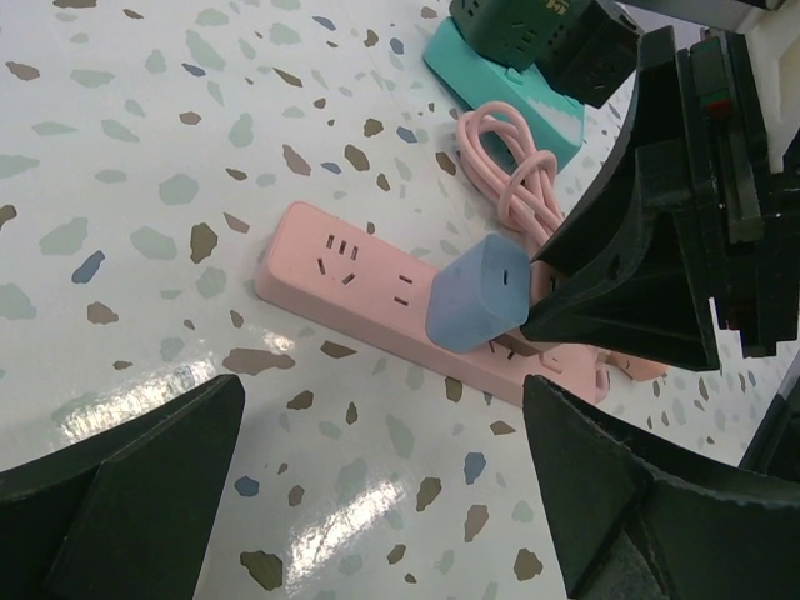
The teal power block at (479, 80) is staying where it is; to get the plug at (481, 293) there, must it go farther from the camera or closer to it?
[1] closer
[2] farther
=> [2] farther
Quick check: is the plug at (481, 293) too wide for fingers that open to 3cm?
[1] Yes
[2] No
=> [1] Yes
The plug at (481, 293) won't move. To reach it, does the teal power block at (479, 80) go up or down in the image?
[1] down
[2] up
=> [1] down
